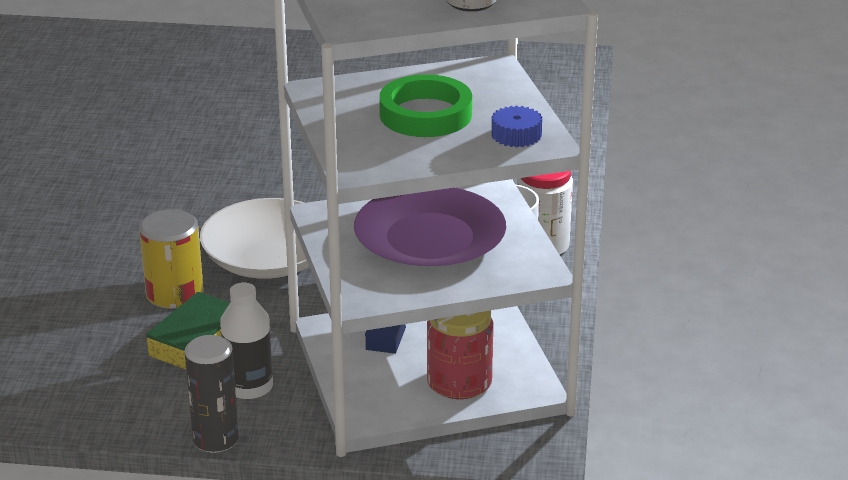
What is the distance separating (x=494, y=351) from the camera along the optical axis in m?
2.163

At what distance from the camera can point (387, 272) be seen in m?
2.009

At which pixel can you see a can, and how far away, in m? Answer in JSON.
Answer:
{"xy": [212, 393], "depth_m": 1.976}

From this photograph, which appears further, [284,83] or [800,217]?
[800,217]

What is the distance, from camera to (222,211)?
7.859 ft

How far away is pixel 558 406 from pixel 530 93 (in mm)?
369

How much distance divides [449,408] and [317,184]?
1.880 ft

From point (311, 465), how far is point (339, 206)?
1.055 ft

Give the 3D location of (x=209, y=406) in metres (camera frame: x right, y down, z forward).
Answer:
(-0.241, 0.187, 1.986)

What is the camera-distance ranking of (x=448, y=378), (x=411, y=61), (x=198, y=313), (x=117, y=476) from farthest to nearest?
(x=117, y=476) > (x=411, y=61) > (x=198, y=313) > (x=448, y=378)

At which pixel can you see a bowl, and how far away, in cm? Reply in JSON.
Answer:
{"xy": [251, 239], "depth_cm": 240.3}

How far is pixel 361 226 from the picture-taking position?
206.0 centimetres

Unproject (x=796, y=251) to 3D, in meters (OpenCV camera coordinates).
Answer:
(0.785, 0.024, 3.729)

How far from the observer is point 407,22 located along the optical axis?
5.879 feet

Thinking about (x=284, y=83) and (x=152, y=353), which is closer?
(x=284, y=83)

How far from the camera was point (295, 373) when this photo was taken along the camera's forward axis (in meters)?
2.155

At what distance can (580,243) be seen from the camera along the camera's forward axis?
195.3 cm

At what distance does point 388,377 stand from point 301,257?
0.309 meters

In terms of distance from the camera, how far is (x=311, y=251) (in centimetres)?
204.6
